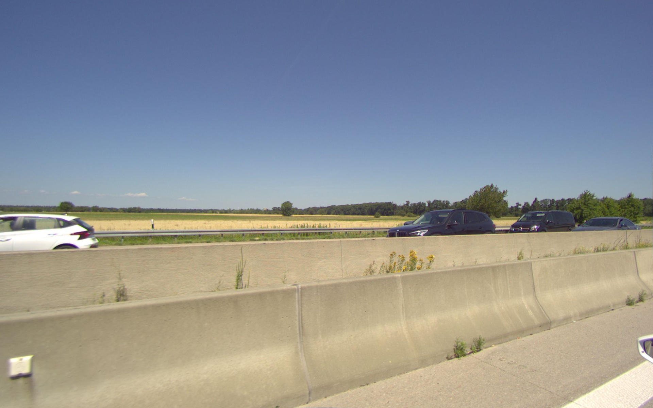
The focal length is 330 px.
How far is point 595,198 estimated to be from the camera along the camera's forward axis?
197ft

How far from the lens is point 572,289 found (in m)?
5.05

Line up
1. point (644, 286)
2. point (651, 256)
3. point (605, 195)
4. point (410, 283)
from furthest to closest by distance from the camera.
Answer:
point (605, 195)
point (651, 256)
point (644, 286)
point (410, 283)

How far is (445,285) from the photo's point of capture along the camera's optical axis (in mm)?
3745

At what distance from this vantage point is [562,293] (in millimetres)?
4897

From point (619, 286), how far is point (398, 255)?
3.78m

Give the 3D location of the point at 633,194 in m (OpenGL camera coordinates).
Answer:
(57.39, 2.17, -63.06)

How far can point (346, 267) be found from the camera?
5.63 m

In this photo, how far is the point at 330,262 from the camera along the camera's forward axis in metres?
5.48

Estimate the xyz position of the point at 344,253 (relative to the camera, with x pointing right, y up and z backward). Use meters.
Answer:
(0.27, -0.76, -5.67)

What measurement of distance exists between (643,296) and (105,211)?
1293 cm

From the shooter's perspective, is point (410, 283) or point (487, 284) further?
point (487, 284)

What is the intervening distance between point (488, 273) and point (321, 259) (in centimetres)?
246

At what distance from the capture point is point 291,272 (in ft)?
16.8

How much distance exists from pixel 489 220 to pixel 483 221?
0.22 m

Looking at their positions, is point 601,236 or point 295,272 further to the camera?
point 601,236

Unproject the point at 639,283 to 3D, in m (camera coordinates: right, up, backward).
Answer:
(5.71, -1.37, -6.15)

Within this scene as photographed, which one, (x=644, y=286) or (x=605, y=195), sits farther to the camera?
(x=605, y=195)

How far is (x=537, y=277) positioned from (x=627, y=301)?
7.53 ft

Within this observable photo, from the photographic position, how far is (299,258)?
521cm

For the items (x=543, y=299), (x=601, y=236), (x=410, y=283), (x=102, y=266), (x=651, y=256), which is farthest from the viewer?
(x=601, y=236)

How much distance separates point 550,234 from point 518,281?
5.82m

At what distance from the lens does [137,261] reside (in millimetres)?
4098
